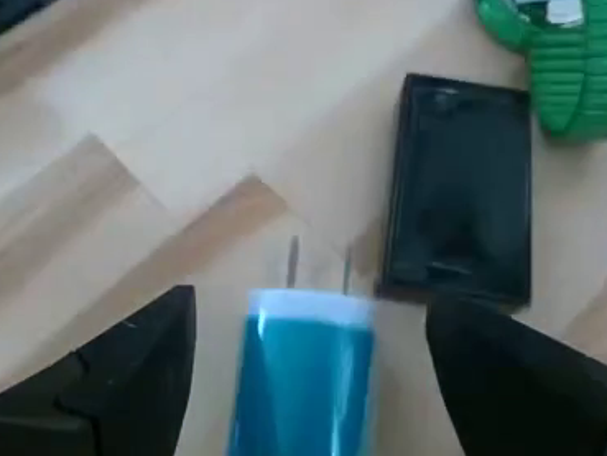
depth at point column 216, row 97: 164 mm
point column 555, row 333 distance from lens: 139 mm
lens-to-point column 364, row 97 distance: 166 mm
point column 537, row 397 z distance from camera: 74 mm
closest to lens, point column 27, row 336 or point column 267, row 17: point column 27, row 336
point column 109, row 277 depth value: 139 mm
